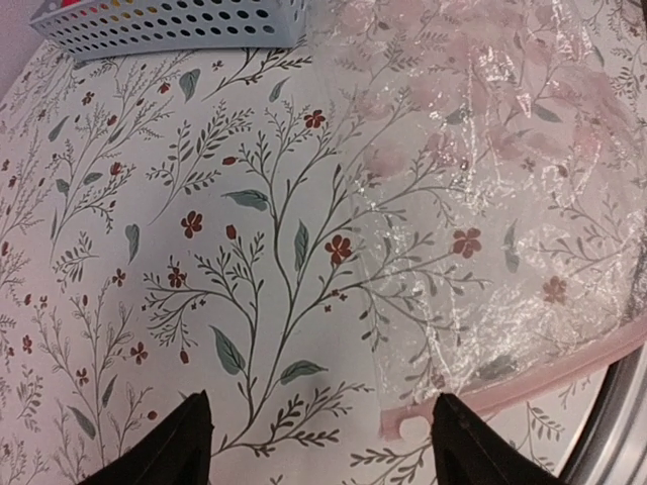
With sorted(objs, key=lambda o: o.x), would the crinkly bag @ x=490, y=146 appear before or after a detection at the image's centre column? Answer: after
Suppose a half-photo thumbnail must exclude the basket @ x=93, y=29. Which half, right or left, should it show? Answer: right
